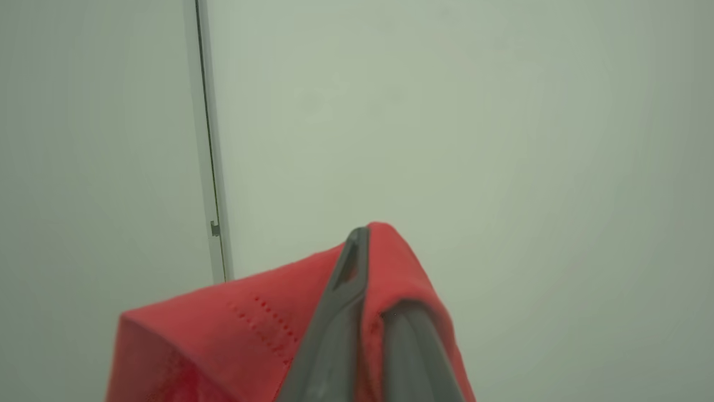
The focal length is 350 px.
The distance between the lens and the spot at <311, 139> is 0.706 m.
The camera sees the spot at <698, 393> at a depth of 0.383 m.
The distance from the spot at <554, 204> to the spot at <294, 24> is 0.567 m.
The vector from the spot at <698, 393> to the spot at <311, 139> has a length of 0.727 m.
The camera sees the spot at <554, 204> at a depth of 0.468 m.
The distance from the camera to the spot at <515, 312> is 0.511 m.
